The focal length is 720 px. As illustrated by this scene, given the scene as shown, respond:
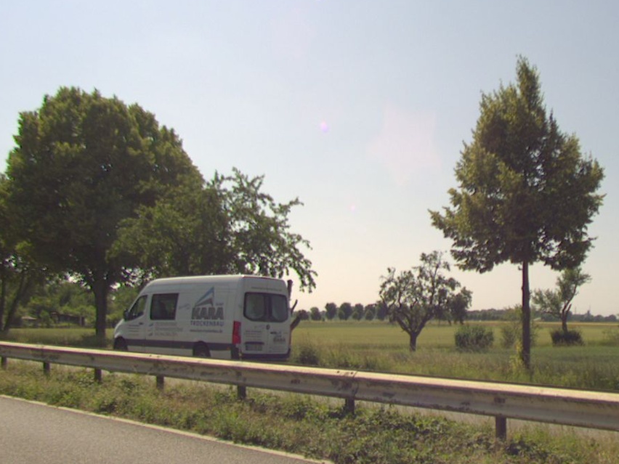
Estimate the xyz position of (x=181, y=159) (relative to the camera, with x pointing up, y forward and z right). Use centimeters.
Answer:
(398, 4273, -725)

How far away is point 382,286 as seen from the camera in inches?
1747

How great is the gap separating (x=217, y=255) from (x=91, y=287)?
1579cm

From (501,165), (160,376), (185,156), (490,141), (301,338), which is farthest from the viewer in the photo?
(185,156)

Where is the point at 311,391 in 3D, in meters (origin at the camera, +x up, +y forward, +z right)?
(-1.80, 8.33, 0.02)

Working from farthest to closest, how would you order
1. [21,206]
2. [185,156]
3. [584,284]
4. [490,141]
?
[584,284] → [185,156] → [21,206] → [490,141]

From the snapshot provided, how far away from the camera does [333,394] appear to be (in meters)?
7.95

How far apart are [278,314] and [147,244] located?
16599mm

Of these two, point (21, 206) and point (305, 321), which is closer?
point (305, 321)

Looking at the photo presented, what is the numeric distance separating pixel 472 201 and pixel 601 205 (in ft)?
15.9

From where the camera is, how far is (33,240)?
41.6 m

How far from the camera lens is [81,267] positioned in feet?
138

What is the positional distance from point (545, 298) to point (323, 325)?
42.9 m

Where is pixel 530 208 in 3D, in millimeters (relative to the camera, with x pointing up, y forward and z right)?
(692, 21548, 6665)

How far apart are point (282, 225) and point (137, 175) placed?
9836mm

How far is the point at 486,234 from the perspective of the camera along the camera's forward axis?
74.7 ft

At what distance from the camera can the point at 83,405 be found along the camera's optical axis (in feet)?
35.5

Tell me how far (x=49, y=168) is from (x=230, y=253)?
50.7 ft

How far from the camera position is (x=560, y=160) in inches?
906

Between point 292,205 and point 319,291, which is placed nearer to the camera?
point 319,291

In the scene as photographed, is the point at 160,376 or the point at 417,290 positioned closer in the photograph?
the point at 160,376

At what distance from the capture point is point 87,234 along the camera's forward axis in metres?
37.9

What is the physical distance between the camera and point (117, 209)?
38.3 meters
